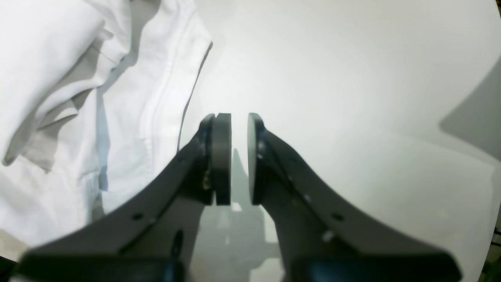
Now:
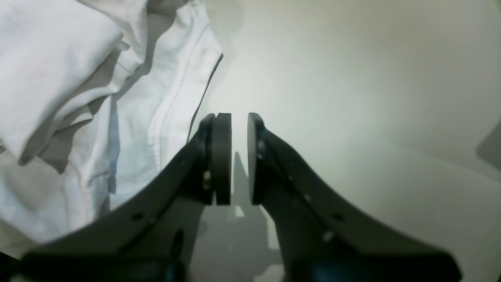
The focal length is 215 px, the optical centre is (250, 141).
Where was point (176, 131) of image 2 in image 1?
[167, 124]
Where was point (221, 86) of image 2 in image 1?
[211, 75]
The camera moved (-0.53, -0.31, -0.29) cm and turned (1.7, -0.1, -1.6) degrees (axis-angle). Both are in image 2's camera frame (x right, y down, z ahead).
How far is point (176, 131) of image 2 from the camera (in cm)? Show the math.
In image 1: (167, 124)
Lens distortion: small
With the camera's turn undone = (167, 124) rotated by (-1.7, 0.1, 1.6) degrees = (168, 128)
Shift in x = 168 - 176 = -8 px, too small to triangulate
Depth by eye: about 17.5 cm
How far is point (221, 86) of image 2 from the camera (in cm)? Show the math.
In image 1: (211, 75)
Lens distortion: small
With the camera's turn undone = (211, 75) rotated by (-1.7, 0.1, 1.6) degrees = (213, 81)
Shift in x = 213 - 221 = -8 px, too small to triangulate
Depth by eye: about 18.3 cm
